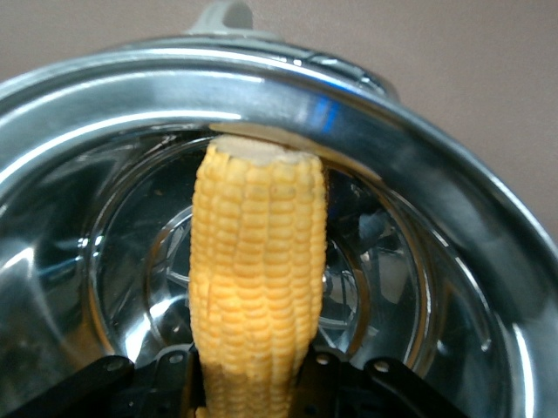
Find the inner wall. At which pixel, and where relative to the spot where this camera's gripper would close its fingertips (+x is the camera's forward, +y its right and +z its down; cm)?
(366, 104), offset (-7.3, 3.4, -8.8)

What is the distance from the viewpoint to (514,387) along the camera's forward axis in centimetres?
12.0

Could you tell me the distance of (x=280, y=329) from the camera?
0.117m

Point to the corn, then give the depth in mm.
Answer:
(257,278), 113 mm

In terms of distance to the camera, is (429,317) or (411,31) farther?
(411,31)

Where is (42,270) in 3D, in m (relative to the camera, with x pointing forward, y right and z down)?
(0.157, -0.112, 0.028)

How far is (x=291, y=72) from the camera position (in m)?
0.089

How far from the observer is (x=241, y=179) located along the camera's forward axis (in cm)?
10.3

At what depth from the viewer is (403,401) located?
9.6 centimetres

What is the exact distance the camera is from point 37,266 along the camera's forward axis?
0.507ft

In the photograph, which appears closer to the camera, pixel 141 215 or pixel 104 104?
pixel 104 104

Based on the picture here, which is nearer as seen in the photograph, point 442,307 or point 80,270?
point 442,307

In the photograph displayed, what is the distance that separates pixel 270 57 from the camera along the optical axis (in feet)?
0.299

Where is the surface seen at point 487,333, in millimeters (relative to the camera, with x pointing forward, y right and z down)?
(123, 76, 45)

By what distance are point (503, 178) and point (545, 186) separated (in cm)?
2.6

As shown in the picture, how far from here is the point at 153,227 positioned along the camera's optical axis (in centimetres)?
17.9

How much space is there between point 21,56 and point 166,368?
0.764 feet

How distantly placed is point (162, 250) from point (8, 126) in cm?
9.7

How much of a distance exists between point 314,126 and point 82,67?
0.066m
